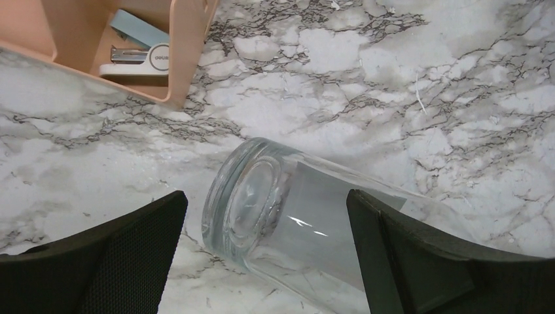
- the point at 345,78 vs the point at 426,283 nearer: The point at 426,283.
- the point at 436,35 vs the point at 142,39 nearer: The point at 142,39.
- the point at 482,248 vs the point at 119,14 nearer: The point at 482,248.
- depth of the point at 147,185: 25 cm.
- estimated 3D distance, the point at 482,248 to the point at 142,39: 25 cm.
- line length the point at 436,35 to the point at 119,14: 28 cm.
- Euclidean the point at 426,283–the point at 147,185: 23 cm.
